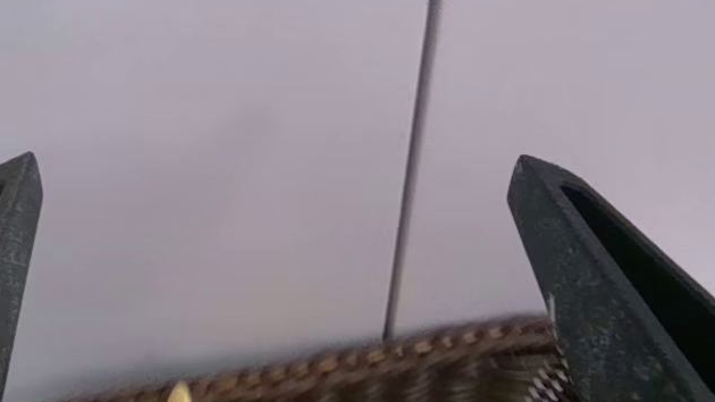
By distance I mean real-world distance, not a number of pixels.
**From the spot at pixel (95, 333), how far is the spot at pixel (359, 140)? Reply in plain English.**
The distance is about 13.1 centimetres.

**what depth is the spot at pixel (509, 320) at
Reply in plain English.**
The spot at pixel (509, 320) sits about 33.2 centimetres away.

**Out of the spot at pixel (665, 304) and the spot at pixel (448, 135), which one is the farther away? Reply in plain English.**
The spot at pixel (448, 135) is farther.

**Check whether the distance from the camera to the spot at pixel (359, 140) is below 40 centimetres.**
Yes

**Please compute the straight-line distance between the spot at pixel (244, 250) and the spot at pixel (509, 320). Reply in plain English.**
roughly 12.7 centimetres

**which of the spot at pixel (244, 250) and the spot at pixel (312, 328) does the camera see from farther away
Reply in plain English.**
The spot at pixel (312, 328) is the farther one.

